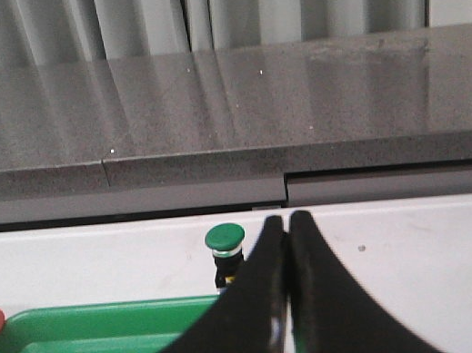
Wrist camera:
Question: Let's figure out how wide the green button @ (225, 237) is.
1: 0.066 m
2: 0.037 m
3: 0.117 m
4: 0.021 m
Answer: 2

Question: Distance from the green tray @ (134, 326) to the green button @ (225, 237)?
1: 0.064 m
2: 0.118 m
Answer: 2

